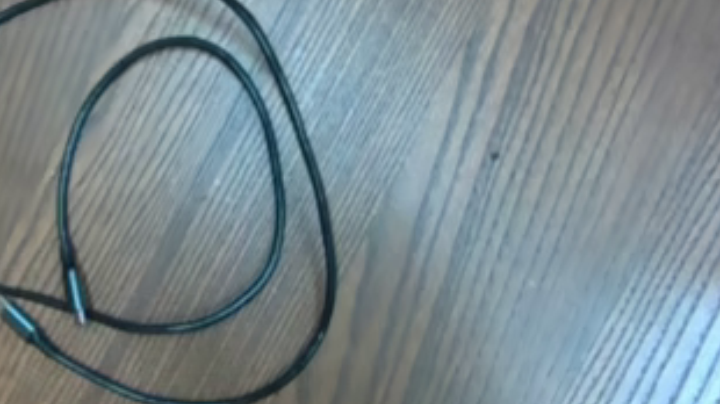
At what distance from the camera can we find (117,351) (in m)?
0.378

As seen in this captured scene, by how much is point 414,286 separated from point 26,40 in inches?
9.41

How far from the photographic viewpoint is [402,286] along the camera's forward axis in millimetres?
384

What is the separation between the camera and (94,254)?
0.379 m

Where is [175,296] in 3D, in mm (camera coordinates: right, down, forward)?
(-95, 49, 380)

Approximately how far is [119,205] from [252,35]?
111 mm

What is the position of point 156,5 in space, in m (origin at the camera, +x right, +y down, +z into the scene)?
(-0.105, -0.102, 0.382)

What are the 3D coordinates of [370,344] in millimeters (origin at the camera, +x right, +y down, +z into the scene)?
(4, 72, 383)

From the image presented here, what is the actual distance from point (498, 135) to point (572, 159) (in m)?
0.037

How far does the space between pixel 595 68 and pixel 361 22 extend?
0.115 meters

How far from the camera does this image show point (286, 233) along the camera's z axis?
383 millimetres

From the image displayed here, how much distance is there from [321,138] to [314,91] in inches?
0.93

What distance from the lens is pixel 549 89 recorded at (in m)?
0.388

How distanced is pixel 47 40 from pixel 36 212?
9.1 centimetres

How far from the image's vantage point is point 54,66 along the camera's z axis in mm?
380

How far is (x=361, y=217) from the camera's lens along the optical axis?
384mm

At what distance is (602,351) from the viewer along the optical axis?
1.270 ft

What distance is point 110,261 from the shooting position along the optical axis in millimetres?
379
